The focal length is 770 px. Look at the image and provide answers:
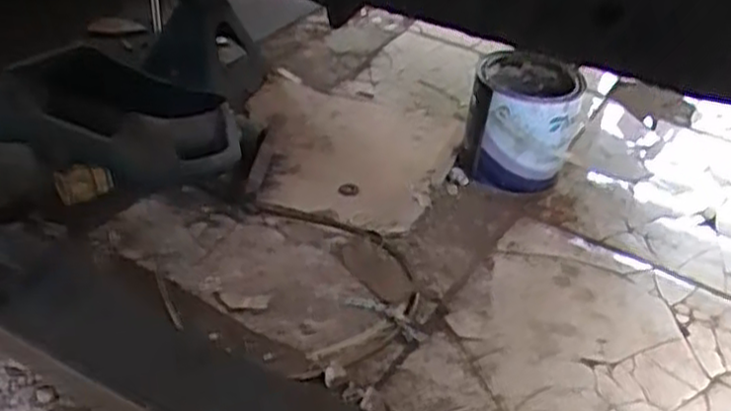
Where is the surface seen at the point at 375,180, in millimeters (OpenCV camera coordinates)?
(14, -34, 1041)

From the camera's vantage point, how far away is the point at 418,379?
31.93 inches

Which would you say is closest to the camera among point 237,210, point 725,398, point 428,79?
point 725,398

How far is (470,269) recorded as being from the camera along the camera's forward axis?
949 millimetres

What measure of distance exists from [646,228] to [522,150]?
0.19 m

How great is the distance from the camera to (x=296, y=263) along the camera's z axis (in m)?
0.92

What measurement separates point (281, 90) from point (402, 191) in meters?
0.24

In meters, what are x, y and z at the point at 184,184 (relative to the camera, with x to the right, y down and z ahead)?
(-0.230, -0.027, 0.981)

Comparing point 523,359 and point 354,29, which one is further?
point 354,29

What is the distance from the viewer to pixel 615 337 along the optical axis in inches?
34.29

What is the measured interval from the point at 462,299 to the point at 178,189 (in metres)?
0.39

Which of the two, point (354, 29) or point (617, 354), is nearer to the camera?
point (617, 354)

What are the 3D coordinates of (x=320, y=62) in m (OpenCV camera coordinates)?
(-0.076, -0.242, 1.310)

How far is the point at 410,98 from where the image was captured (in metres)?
1.21

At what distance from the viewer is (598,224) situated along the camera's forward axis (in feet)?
3.41

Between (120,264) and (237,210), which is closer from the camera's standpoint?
(120,264)

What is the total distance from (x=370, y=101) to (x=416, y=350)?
489 millimetres

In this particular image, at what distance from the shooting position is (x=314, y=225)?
3.164 feet

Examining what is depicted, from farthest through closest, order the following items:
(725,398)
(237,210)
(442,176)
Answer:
(442,176), (237,210), (725,398)

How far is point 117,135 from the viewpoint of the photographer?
0.89 meters

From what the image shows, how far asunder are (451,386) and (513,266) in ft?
0.70

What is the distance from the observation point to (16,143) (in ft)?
3.00

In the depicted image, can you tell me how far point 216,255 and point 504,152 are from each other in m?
0.41
